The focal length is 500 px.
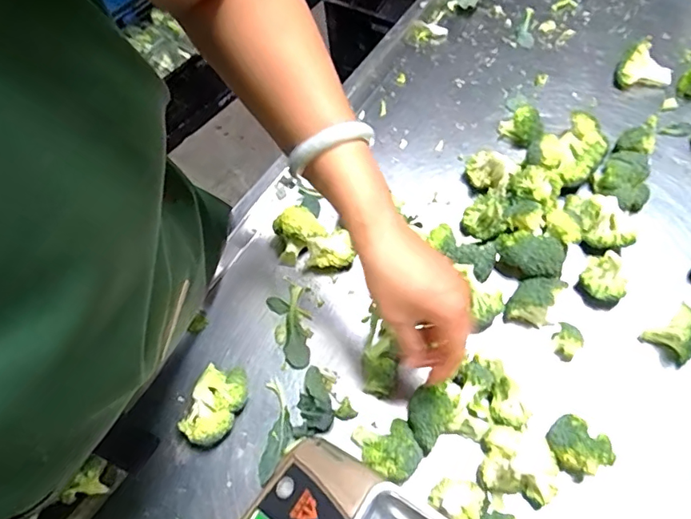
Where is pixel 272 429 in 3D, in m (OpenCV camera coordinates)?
(-0.071, 0.169, 0.506)

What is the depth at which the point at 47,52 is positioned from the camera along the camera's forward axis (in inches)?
6.84

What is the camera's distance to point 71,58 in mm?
180

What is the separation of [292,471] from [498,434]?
0.190 m

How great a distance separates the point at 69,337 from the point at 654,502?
49.0 cm

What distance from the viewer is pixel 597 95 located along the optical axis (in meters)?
0.656

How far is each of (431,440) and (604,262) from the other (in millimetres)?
260

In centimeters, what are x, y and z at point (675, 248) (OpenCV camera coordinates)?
(37.8, -1.2, 55.1)

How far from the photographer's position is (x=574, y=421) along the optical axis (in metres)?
0.440

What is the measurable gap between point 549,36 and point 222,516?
2.412ft

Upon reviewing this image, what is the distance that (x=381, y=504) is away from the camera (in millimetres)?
360

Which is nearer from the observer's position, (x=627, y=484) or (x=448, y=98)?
(x=627, y=484)

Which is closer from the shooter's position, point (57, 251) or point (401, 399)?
point (57, 251)

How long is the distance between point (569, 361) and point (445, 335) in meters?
0.200

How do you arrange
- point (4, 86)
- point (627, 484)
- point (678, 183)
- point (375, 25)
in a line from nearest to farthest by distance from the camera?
point (4, 86), point (627, 484), point (678, 183), point (375, 25)

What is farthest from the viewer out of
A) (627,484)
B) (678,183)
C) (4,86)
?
(678,183)

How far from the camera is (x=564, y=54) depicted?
0.700 meters

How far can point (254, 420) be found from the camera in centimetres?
51.4

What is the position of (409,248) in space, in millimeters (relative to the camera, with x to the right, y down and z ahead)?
(48, -8, 373)

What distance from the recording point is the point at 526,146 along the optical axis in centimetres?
62.2

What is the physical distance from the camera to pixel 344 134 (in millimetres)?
364

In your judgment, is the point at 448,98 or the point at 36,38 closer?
the point at 36,38

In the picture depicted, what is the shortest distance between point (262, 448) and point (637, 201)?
497mm
